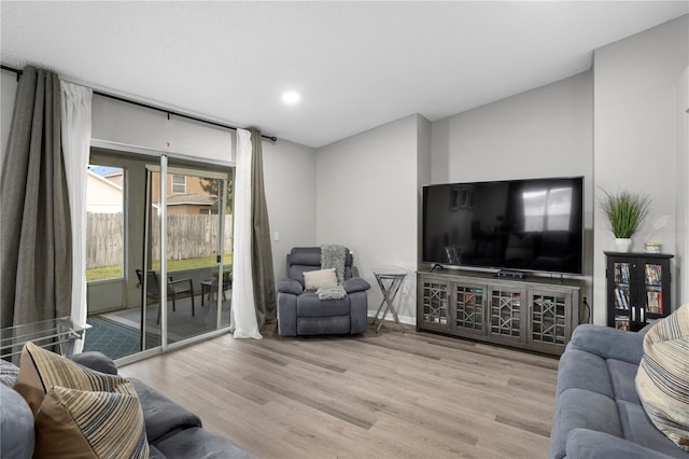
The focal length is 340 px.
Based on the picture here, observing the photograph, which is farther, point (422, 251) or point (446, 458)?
point (422, 251)

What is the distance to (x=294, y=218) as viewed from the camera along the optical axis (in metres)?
5.02

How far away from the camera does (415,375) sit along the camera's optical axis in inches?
117

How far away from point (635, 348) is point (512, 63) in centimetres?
267

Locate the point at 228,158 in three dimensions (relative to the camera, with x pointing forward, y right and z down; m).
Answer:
(4.13, -1.42, -0.86)

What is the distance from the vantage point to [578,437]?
1.15m

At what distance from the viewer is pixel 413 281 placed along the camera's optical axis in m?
4.46

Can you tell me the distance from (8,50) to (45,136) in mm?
580

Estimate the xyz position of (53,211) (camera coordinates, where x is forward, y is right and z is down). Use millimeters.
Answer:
(2596, -2245, -137)

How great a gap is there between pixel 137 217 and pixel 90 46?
5.35 feet

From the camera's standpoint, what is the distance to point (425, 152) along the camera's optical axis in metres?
4.58

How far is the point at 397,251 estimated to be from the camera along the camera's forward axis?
4.57m

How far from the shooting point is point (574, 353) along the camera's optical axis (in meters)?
2.06

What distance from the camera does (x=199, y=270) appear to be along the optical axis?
3.98m

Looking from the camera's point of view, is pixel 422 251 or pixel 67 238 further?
pixel 422 251

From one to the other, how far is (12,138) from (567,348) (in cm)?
415

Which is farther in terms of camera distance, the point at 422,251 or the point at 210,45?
the point at 422,251

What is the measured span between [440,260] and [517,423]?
217 centimetres

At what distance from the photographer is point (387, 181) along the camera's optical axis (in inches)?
183

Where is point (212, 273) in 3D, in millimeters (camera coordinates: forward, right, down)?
(4102, -1606, 531)

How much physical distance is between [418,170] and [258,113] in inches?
82.2

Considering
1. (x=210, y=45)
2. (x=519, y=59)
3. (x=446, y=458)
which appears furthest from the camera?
(x=519, y=59)

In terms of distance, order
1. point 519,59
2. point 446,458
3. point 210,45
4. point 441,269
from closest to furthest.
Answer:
point 446,458
point 210,45
point 519,59
point 441,269
